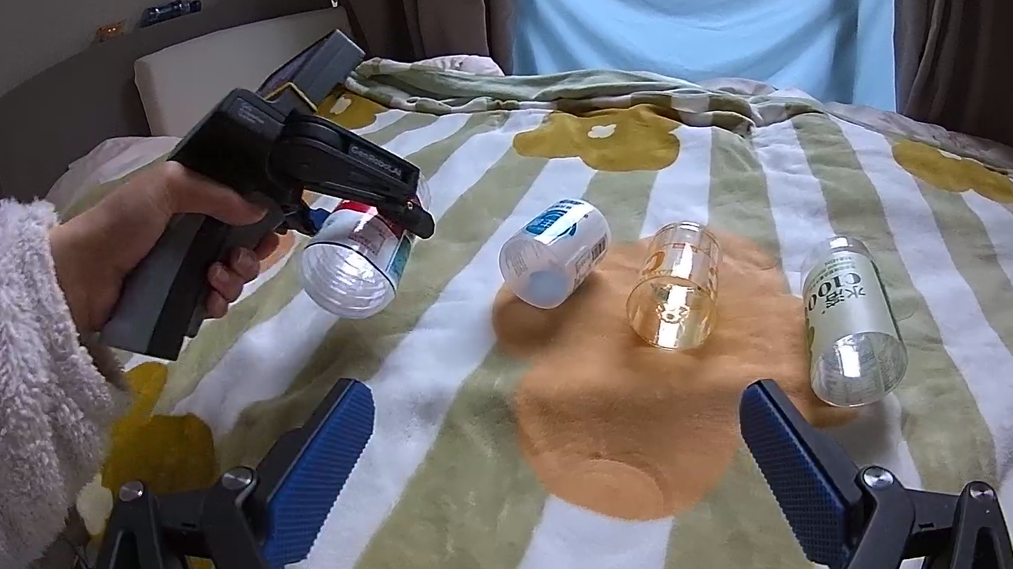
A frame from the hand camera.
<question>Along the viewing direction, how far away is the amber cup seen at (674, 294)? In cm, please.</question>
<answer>29.4 cm</answer>
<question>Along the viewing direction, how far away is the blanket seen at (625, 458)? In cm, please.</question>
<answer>21.8 cm</answer>
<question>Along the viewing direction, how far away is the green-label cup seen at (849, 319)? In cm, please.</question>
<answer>20.1 cm</answer>
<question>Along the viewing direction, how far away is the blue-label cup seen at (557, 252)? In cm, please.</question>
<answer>30.7 cm</answer>
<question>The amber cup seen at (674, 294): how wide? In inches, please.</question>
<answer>2.2 in</answer>
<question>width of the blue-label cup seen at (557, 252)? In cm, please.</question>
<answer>5.9 cm</answer>
